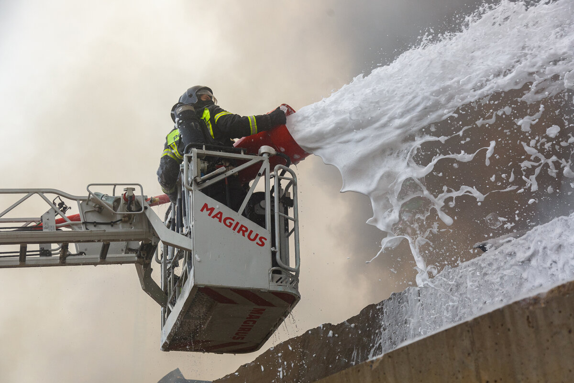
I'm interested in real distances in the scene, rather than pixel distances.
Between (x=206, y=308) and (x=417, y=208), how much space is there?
3509 millimetres

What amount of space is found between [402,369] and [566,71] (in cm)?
515

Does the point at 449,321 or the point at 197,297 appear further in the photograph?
the point at 449,321

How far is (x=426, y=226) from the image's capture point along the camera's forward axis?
350 inches

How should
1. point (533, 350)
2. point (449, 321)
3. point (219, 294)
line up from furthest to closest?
point (449, 321)
point (219, 294)
point (533, 350)

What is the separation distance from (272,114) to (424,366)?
198 inches

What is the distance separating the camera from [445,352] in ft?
18.6

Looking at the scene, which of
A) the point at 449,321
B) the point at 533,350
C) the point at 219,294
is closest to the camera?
the point at 533,350

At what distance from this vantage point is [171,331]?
9.27 metres

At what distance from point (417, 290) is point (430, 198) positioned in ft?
11.1

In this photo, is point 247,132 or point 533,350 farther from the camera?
point 247,132

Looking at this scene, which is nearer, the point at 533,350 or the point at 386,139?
the point at 533,350

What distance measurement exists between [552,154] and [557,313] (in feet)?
17.8

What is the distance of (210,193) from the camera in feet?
29.2

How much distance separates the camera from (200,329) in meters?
9.16

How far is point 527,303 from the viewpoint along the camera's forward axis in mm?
5129

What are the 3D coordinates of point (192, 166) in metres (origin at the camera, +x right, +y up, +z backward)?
(-1.41, 0.37, -8.67)

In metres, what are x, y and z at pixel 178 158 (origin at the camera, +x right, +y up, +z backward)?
(-1.83, 0.55, -9.87)

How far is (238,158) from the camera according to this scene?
8945mm

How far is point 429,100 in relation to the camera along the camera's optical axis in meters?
8.73

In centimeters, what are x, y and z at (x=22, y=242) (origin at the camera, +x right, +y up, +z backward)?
(-414, -79, -917)

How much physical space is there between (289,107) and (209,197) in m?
2.20

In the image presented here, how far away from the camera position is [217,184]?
354 inches
